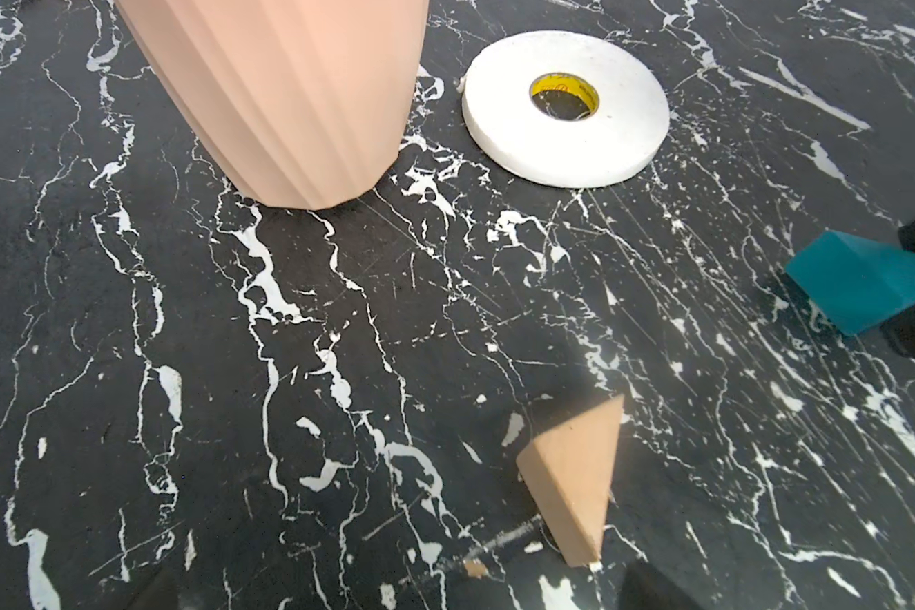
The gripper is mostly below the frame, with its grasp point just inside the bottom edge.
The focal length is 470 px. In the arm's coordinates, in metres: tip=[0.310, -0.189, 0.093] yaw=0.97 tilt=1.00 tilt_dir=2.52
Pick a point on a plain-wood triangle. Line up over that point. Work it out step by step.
Plain-wood triangle: pixel (568, 458)
Spot straight below the gripper: (395, 600)
Offset right in the picture ≈ 0.059 m
Offset up in the picture ≈ 0.039 m
Picture right, in the arm's axes = (cos(yaw), sin(yaw)) = (cos(0.97), sin(0.97)) = (0.565, 0.825)
Picture up, in the arm's axes = (-sin(yaw), cos(yaw)) = (-0.825, 0.565)
Move = offset right · picture right + offset up · picture up = 0.059 · (0.565, 0.825) + 0.039 · (-0.825, 0.565) = (0.001, 0.071) m
Target = tip + move = (0.310, -0.189) + (0.001, 0.071) = (0.311, -0.118) m
Length of the move = √(0.001² + 0.071²) = 0.071 m
Lined up before the move (within 0.02 m)? 0.071 ≥ 0.02, so no
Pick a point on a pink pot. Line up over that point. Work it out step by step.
Pink pot: pixel (278, 37)
Spot straight below the gripper: (395, 600)
Offset right in the picture ≈ -0.040 m
Offset up in the picture ≈ 0.151 m
Picture right, in the arm's axes = (cos(yaw), sin(yaw)) = (cos(0.97), sin(0.97)) = (0.565, 0.825)
Picture up, in the arm's axes = (-sin(yaw), cos(yaw)) = (-0.825, 0.565)
Move = offset right · picture right + offset up · picture up = -0.040 · (0.565, 0.825) + 0.151 · (-0.825, 0.565) = (-0.147, 0.052) m
Target = tip + move = (0.310, -0.189) + (-0.147, 0.052) = (0.163, -0.137) m
Length of the move = √((-0.147)² + 0.052²) = 0.156 m
Lined up before the move (within 0.02 m)? 0.156 ≥ 0.02, so no
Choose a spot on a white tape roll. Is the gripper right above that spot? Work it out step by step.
White tape roll: pixel (587, 153)
Spot straight below the gripper: (395, 600)
Offset right in the picture ≈ 0.105 m
Offset up in the picture ≈ 0.199 m
Picture right, in the arm's axes = (cos(yaw), sin(yaw)) = (cos(0.97), sin(0.97)) = (0.565, 0.825)
Picture up, in the arm's axes = (-sin(yaw), cos(yaw)) = (-0.825, 0.565)
Move = offset right · picture right + offset up · picture up = 0.105 · (0.565, 0.825) + 0.199 · (-0.825, 0.565) = (-0.105, 0.199) m
Target = tip + move = (0.310, -0.189) + (-0.105, 0.199) = (0.205, 0.010) m
Length of the move = √((-0.105)² + 0.199²) = 0.225 m
Lined up (within 0.02 m)? 0.225 ≥ 0.02, so no
